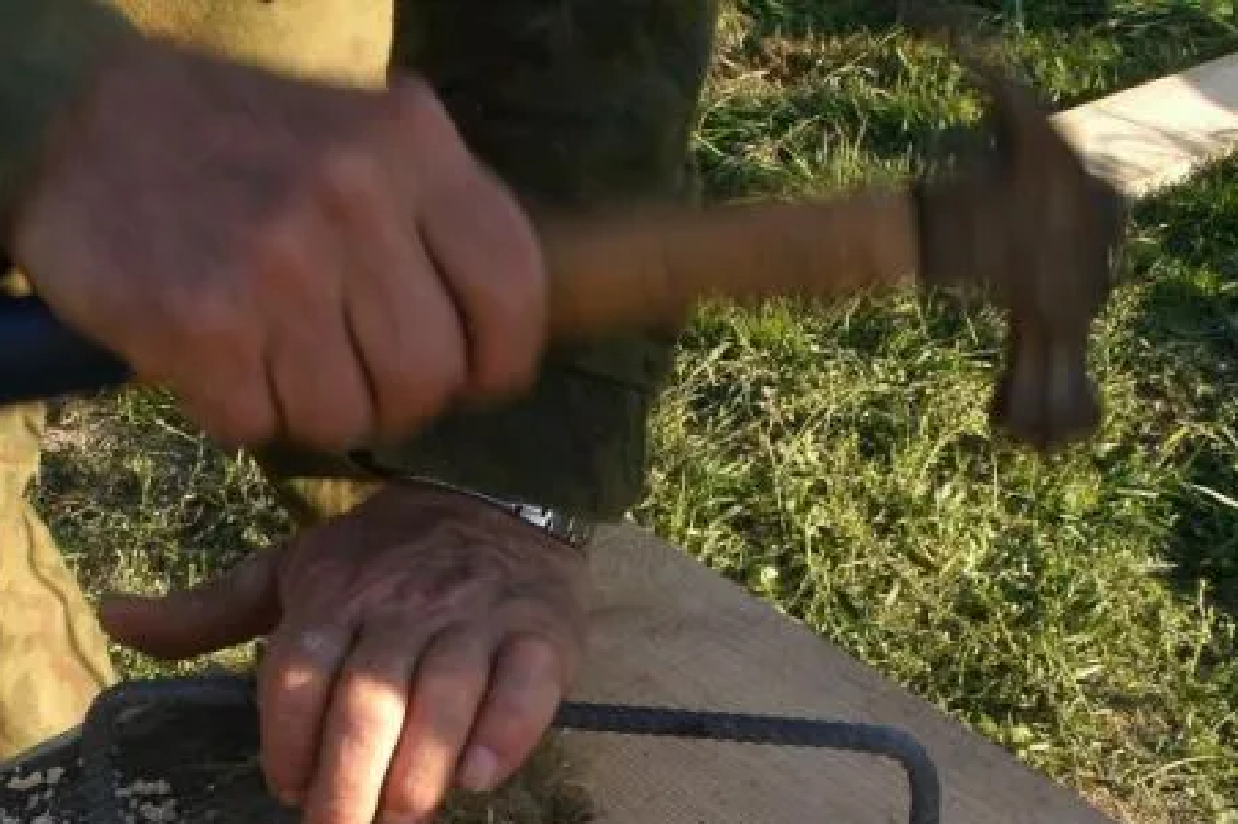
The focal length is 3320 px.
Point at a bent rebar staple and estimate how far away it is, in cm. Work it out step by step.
Position in the image: (565, 715)
Opposite edges: (89, 724), (935, 765)
Size in pixels = √((935 − 89)² + (765 − 724)²) = 847 px
True size ≈ 24.7 cm
Distance = focal length × true size ÷ size in pixels = 3320 × 24.7 ÷ 847 = 96.8 cm
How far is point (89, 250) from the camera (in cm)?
88.3
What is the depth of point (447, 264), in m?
0.888
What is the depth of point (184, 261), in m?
0.872
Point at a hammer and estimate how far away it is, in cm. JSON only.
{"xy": [590, 286], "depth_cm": 89.9}
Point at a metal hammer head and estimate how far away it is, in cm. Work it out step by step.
Position in the image: (1028, 255)
Opposite edges: (995, 67), (1061, 442)
Size in pixels = √((1061 − 995)² + (442 − 67)²) = 381 px
True size ≈ 10.1 cm
Distance = focal length × true size ÷ size in pixels = 3320 × 10.1 ÷ 381 = 88.0 cm
